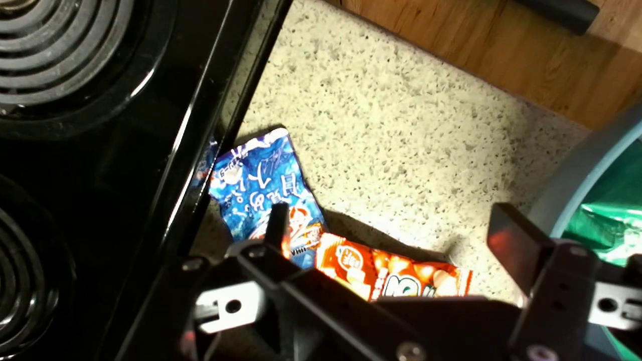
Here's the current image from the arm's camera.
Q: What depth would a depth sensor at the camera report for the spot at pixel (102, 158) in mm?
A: Depth: 266 millimetres.
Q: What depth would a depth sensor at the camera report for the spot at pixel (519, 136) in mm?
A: Depth: 299 millimetres.
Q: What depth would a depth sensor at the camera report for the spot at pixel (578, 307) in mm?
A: Depth: 85 millimetres.
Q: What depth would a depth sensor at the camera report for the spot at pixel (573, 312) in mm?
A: Depth: 83 millimetres.
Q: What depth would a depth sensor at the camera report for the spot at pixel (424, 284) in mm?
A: Depth: 313 millimetres.
